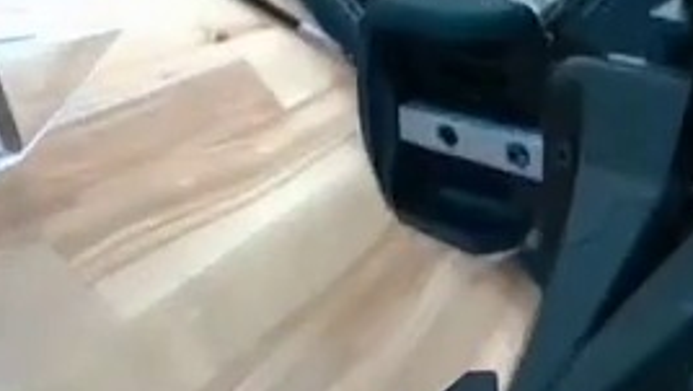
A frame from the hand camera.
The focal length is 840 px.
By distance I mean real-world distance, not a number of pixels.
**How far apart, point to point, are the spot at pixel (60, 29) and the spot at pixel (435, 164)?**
approximately 23.2cm

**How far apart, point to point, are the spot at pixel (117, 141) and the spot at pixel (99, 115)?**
approximately 1.3cm

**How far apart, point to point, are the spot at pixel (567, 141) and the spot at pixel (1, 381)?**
approximately 20.1cm

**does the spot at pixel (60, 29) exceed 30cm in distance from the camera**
yes

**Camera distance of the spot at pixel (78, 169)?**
approximately 34.9cm

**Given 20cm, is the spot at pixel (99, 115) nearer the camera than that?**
no

